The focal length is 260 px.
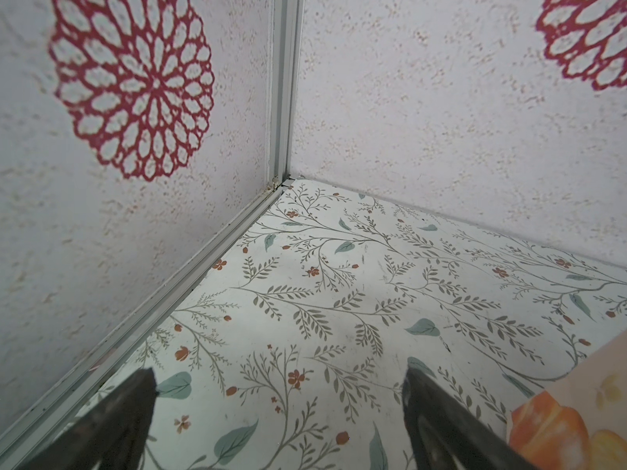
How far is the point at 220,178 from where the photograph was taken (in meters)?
0.365

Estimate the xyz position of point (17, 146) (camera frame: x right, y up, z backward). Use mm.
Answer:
(-194, 55, -147)

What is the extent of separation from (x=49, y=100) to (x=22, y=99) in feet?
0.051

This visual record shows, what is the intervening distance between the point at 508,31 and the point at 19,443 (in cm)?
60.8

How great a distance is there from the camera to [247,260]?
0.982 ft

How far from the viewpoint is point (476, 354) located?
0.832 ft

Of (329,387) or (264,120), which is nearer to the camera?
(329,387)

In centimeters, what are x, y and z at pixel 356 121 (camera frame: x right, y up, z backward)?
(6.4, 17.1, -43.7)

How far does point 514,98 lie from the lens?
36.5cm

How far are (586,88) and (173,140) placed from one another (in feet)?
1.522

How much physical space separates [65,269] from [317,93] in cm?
40.2

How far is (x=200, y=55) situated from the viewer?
0.268 metres

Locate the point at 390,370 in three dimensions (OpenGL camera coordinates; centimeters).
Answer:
(6.1, -10.5, -22.9)

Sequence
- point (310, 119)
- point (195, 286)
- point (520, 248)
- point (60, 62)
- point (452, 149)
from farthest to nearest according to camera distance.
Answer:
point (310, 119) > point (452, 149) > point (520, 248) > point (195, 286) > point (60, 62)

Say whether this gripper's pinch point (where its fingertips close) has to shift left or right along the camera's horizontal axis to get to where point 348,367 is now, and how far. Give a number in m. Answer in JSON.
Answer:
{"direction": "right", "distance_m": 0.041}

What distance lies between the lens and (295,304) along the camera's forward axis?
263mm

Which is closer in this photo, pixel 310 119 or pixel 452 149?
pixel 452 149

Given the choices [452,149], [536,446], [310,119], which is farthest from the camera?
[310,119]

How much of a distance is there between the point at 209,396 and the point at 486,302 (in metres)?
0.282

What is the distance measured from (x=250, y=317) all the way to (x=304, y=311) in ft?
0.169

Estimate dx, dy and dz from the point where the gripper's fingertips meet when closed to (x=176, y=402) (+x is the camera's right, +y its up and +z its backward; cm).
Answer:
(-8.6, -6.5, -8.8)

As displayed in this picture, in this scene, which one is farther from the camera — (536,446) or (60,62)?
(536,446)

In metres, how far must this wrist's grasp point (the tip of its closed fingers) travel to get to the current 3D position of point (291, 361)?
0.136

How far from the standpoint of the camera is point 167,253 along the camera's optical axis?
30.4 cm

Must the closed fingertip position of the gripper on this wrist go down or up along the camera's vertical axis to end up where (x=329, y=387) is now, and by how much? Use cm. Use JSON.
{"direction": "down", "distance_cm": 6.1}

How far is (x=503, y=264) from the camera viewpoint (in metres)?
0.354

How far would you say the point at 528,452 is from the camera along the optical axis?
19.4cm
